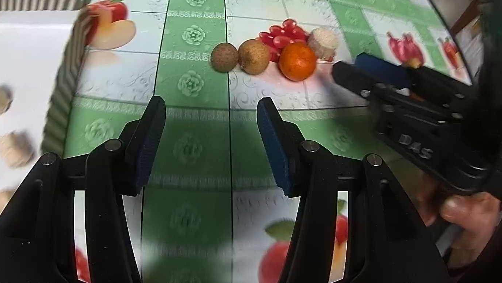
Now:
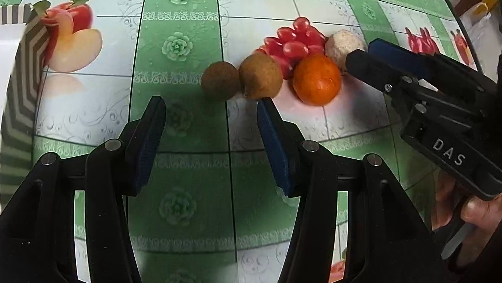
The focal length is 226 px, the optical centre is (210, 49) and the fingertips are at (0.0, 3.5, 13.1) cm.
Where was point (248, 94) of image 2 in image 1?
[244, 67]
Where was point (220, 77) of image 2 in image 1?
[224, 53]
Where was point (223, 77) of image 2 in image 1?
[226, 53]
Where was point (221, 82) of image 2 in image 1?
[225, 57]
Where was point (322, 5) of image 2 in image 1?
[308, 11]
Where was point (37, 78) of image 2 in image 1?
[81, 52]
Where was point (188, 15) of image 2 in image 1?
[202, 14]
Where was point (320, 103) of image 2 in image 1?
[299, 77]
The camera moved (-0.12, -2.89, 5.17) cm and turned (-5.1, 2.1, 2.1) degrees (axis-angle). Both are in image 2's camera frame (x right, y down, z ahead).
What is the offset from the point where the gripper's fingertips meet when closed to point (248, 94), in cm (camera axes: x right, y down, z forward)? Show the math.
Match in image 1: (244, 67)
Lens distortion: small
Corrected for the turn = (244, 67) rotated by (5.1, -2.1, -2.1) degrees = (236, 46)
Disparity in y = 46 − 94 = -48 px
Pixels from centre = 46 − 49 = -3 px
Depth = (focal length × move down − pixels from centre × move ahead) ÷ disparity = (226 × (-2.89) − (-3) × 5.17) ÷ (-48) = (-653.14 − (-15.51)) ÷ (-48) = -637.63 ÷ (-48) = 13.3 cm
Right of the camera = (x − centre x) × depth ÷ focal length = (248 − 210) × 13.3 ÷ 226 = 2.2 cm
Down from the camera = (y − centre y) × depth ÷ focal length = (94 − 49) × 13.3 ÷ 226 = 2.6 cm
From the fingertips = (right, down, depth) − fingertips = (2.2, 2.6, 13.3) − (0.0, 3.5, 13.1) = (2.2, -0.9, 0.2) cm
If I closed now, would that point be between the fingertips? maybe
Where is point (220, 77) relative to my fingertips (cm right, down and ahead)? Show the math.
Match in image 1: (224, 53)
Lens distortion: small
Corrected for the turn = (224, 53) rotated by (5.1, -2.1, -2.1) degrees = (215, 33)
Disparity in y = 33 − 77 = -44 px
Pixels from centre = 33 − 49 = -16 px
Depth = (focal length × move down − pixels from centre × move ahead) ÷ disparity = (226 × (-2.89) − (-16) × 5.17) ÷ (-44) = (-653.14 − (-82.72)) ÷ (-44) = -570.42 ÷ (-44) = 13.0 cm
Right of the camera = (x − centre x) × depth ÷ focal length = (220 − 210) × 13.0 ÷ 226 = 0.6 cm
Down from the camera = (y − centre y) × depth ÷ focal length = (77 − 49) × 13.0 ÷ 226 = 1.6 cm
From the fingertips = (right, down, depth) − fingertips = (0.6, 1.6, 13.0) − (0.0, 3.5, 13.1) = (0.6, -1.9, -0.1) cm
If I closed now, would that point be between the fingertips? maybe
